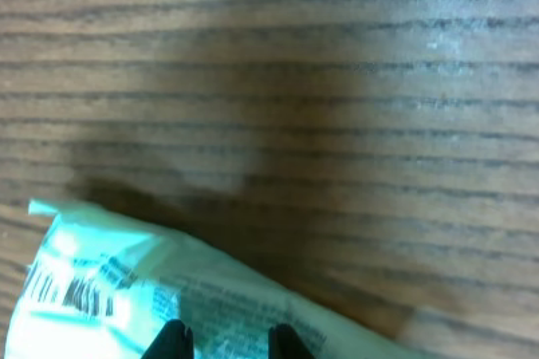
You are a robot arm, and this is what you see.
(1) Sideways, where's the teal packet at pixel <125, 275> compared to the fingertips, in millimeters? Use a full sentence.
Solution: Relative to the jaws, the side-to-side position of the teal packet at pixel <125, 275> is 27 millimeters to the left.
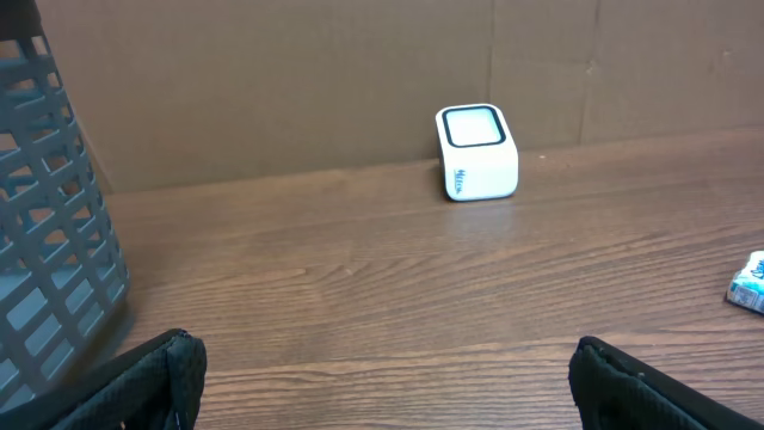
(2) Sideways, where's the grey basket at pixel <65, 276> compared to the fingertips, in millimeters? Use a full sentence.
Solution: Relative to the jaws, the side-to-side position of the grey basket at pixel <65, 276> is 227 millimeters to the left.
